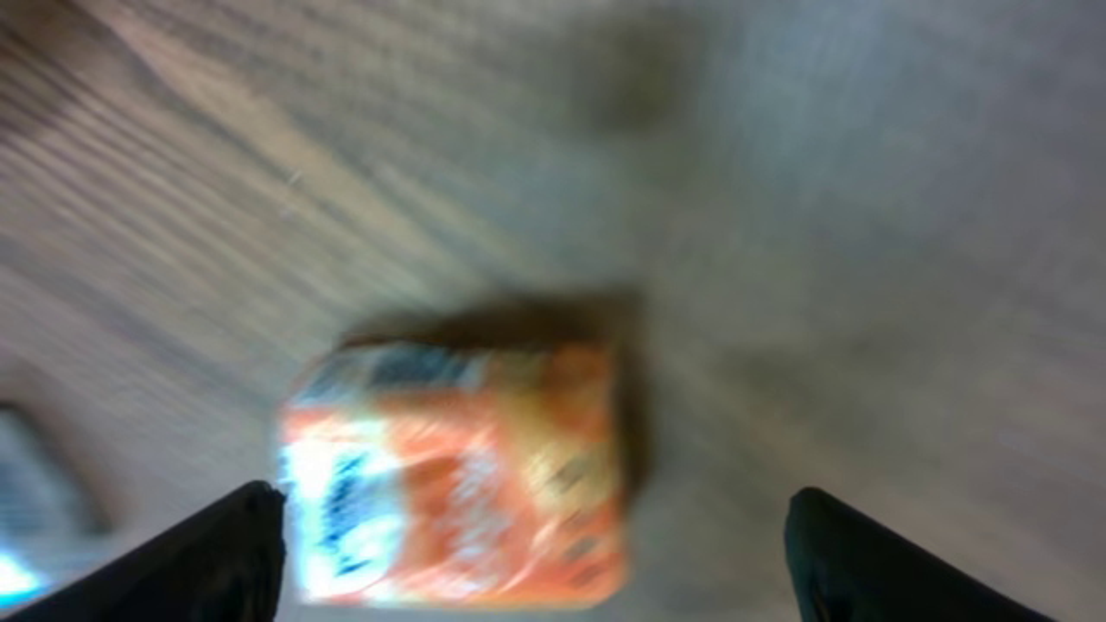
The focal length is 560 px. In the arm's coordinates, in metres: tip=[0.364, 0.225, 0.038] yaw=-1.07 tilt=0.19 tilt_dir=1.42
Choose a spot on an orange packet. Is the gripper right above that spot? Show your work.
Orange packet: pixel (455, 474)
Where the gripper would land: (562, 454)
Error right in the picture ≈ -0.021 m
Error up in the picture ≈ -0.005 m
Picture right, in the arm's axes = (cos(yaw), sin(yaw)) = (cos(-1.07), sin(-1.07)) = (0.480, -0.877)
Picture up, in the arm's axes = (-sin(yaw), cos(yaw)) = (0.877, 0.480)
Move = error right * picture right + error up * picture up = -0.021 * (0.480, -0.877) + (-0.005) * (0.877, 0.480) = (-0.014, 0.016) m
Goal = tip + move = (0.364, 0.225) + (-0.014, 0.016) = (0.350, 0.241) m
Distance to move = sqrt((-0.014)^2 + 0.016^2) = 0.021 m
Lined up (within 0.02 m)? 0.021 >= 0.02, so no
